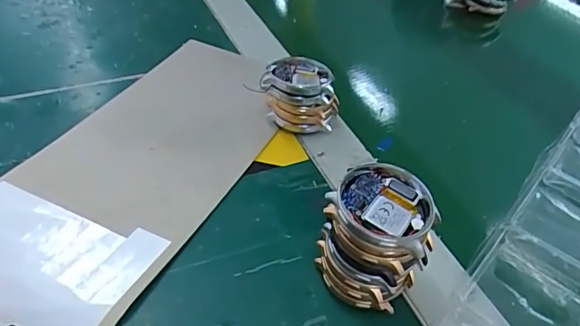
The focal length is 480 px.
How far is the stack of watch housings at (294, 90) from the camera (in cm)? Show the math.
Opposite edges: (260, 88), (333, 88)
Actual span ~ 5.3 cm
Span in pixels = 333 - 260 = 73 px
Distance from the camera = focal length * actual span / span in pixels = 480 * 5.3 / 73 = 34.8 cm
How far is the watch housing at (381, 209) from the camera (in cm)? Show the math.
Opposite edges: (324, 196), (423, 245)
Actual span ~ 5.1 cm
Span in pixels = sqrt((423 - 324)**2 + (245 - 196)**2) = 110 px
Distance from the camera = focal length * actual span / span in pixels = 480 * 5.1 / 110 = 22.3 cm
